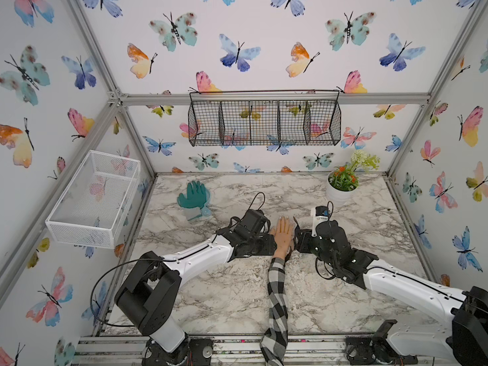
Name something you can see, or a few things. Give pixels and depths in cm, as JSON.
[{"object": "green rubber glove", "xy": [198, 195], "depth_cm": 114.1}, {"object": "potted plant white pot", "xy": [343, 181], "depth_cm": 100.0}]
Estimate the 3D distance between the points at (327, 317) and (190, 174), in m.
0.877
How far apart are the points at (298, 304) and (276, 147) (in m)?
0.677
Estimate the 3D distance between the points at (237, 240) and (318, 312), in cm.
41.5
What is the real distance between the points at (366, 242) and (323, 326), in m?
0.374
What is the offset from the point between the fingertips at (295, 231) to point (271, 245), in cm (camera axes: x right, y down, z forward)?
-8.2, 3.8, -3.8
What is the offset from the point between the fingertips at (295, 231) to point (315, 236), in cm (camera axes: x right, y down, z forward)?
4.2, 0.0, -9.8
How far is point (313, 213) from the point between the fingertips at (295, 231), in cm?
11.4
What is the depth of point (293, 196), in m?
1.151
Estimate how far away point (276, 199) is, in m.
1.135
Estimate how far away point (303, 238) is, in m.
0.725
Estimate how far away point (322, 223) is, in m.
0.663
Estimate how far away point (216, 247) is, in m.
0.584
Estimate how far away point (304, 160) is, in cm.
122.1
